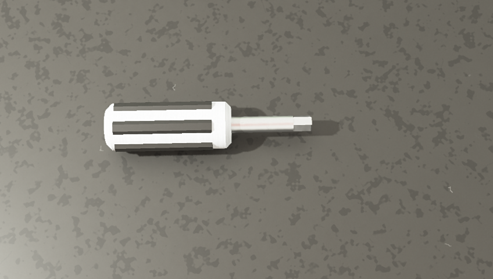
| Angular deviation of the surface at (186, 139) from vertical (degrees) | 35 degrees |
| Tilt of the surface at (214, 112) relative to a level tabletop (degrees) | 12 degrees |
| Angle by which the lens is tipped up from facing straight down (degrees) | 19 degrees |
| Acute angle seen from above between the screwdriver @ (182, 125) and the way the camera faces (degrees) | 88 degrees |
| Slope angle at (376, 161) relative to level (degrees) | 0 degrees |
